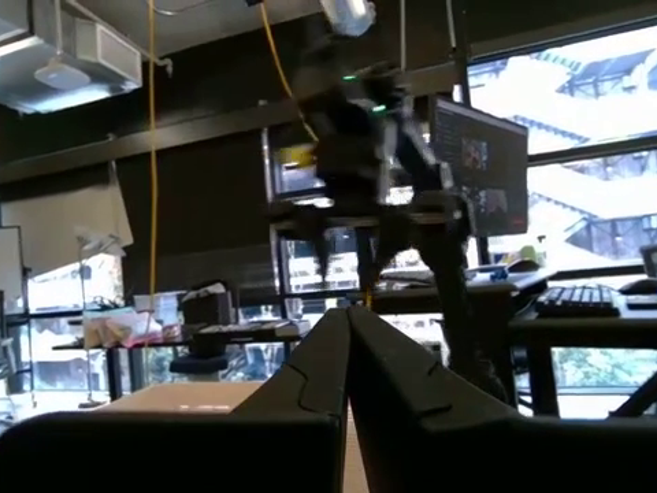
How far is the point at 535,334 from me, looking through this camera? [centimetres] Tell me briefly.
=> The point at 535,334 sits 102.0 cm from the camera.
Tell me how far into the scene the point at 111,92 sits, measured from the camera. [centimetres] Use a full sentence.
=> The range from the camera to the point at 111,92 is 344.2 cm.
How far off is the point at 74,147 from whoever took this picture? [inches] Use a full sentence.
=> Along the camera's viewing axis, the point at 74,147 is 144.1 in out.
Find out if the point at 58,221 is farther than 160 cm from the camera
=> yep
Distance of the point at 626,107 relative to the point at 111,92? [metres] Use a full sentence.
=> The vector from the point at 111,92 to the point at 626,107 has a length of 3.767 m.
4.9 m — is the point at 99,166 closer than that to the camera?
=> yep
